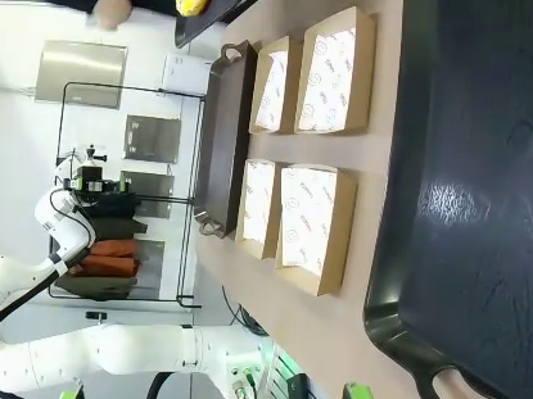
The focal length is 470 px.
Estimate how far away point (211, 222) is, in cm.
104.6
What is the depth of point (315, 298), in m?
0.577
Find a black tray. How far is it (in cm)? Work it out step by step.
Location: (226, 96)
Endpoints: (215, 233), (233, 45)
Size in the image = √((233 - 215)² + (233 - 45)²) = 189 px
Real size ≈ 41.2 cm
Depth = focal length · real size / size in the image = 470 · 41.2 / 189 = 102.5 cm
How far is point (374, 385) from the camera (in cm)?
43.9
